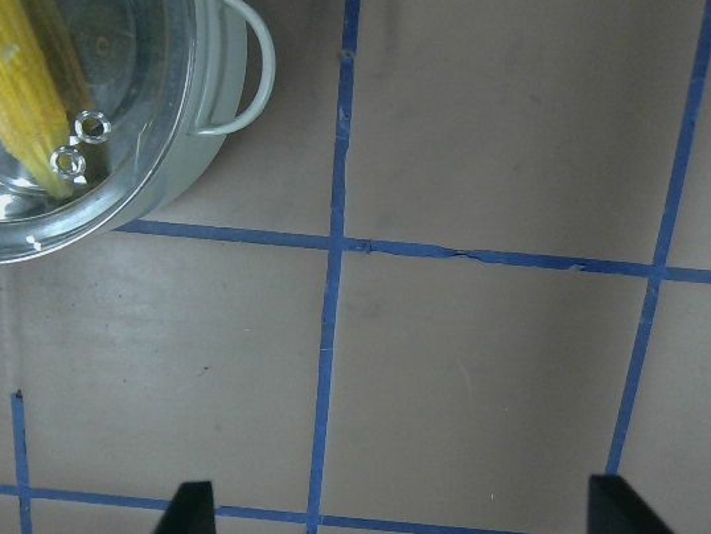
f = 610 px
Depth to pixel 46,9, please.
Around 14.7 in.
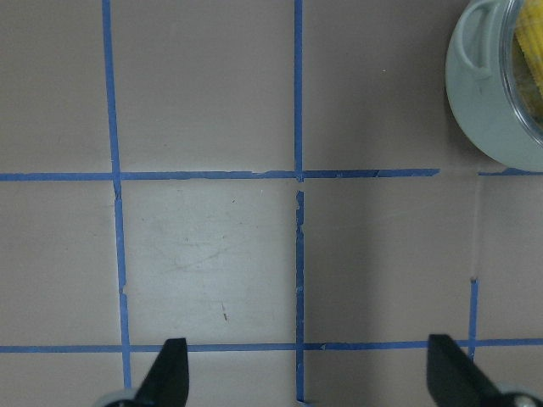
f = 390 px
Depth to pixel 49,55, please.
Around 19.7 in.
